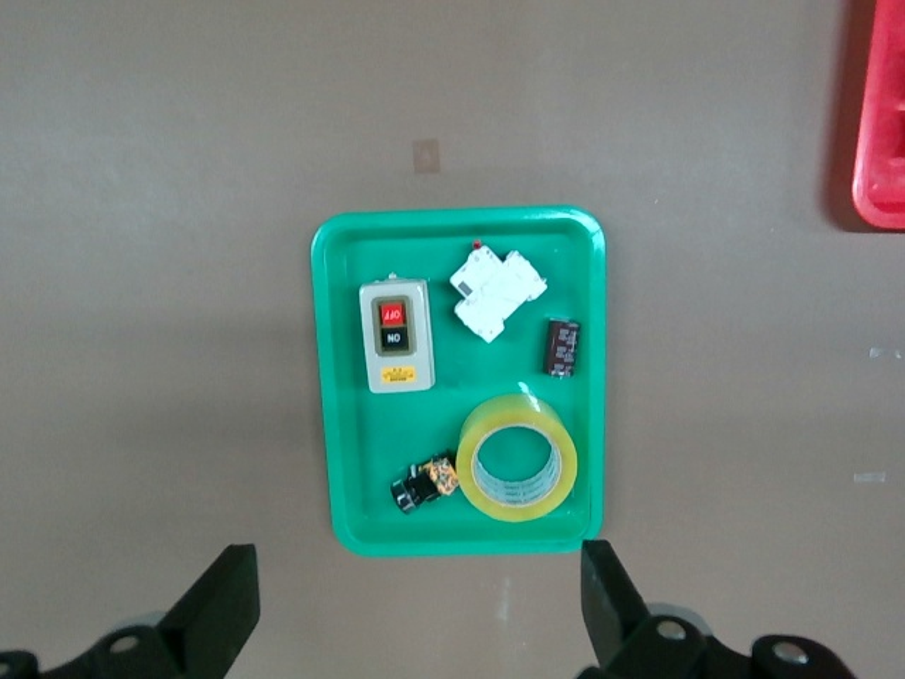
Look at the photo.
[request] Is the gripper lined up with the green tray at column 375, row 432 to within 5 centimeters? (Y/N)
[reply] N
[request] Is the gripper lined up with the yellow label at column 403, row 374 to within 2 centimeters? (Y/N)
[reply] N
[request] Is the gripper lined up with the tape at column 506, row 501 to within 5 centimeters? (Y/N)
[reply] N
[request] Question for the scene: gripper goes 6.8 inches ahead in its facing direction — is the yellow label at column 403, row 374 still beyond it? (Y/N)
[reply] Y
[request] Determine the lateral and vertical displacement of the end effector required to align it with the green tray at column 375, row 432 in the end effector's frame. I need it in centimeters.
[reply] The gripper should go 7.2 centimeters left and 5.8 centimeters down.
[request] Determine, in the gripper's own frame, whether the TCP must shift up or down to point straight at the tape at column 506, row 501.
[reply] For pointing at the tape at column 506, row 501, the required vertical shift in the tool frame is down.
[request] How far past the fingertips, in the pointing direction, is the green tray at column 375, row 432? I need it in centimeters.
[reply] Around 38.2 centimeters forward.
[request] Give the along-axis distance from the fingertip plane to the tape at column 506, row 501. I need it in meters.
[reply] 0.345 meters ahead.
